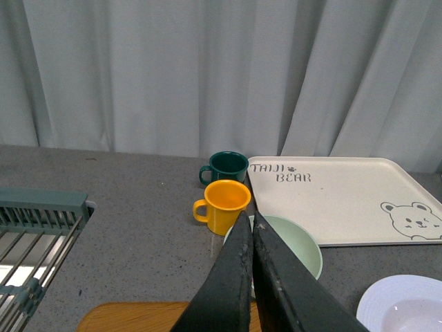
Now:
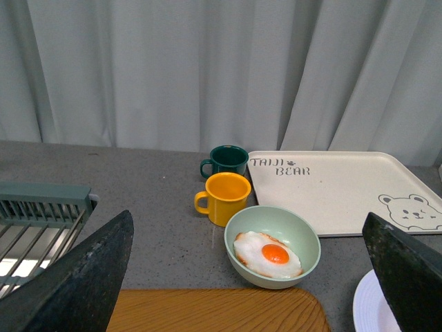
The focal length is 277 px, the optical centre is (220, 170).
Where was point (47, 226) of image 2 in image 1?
[43, 233]
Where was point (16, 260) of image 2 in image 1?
[11, 266]
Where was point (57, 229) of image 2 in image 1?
[53, 236]
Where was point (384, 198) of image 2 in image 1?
[386, 206]
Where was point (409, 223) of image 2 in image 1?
[413, 232]
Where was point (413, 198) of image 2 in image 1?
[416, 206]
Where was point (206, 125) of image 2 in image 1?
[206, 130]
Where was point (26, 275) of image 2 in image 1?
[20, 284]
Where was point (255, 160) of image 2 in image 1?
[255, 165]
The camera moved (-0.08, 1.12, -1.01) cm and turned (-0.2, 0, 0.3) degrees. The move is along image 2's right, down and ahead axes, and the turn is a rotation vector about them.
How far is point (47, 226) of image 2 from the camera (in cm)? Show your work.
Same point in image 1: (43, 233)
Lens distortion: small
Without the rotation = (43, 233) rotated by (0.2, 0, -0.3) degrees = (43, 233)
Disparity in y = 233 - 226 = 7 px, too small to triangulate
Depth by eye ≈ 53.2 cm
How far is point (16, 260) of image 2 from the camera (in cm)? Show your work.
Same point in image 1: (11, 266)
Lens distortion: small
Without the rotation = (11, 266) rotated by (0.2, 0, -0.3) degrees = (12, 266)
Disparity in y = 266 - 260 = 6 px, too small to triangulate
Depth by eye ≈ 45.6 cm
